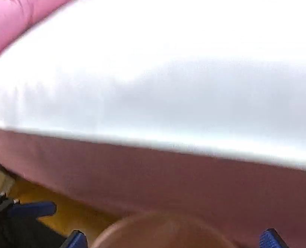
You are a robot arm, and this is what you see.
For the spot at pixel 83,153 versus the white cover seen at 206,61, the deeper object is the spot at pixel 83,153.
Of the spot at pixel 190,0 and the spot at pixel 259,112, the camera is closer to the spot at pixel 259,112.
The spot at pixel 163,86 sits 14.0 cm from the camera.
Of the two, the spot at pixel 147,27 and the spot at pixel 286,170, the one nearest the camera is the spot at pixel 286,170.
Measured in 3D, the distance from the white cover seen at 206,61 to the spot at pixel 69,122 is 12.9 cm.
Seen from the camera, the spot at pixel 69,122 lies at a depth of 19.5 cm.
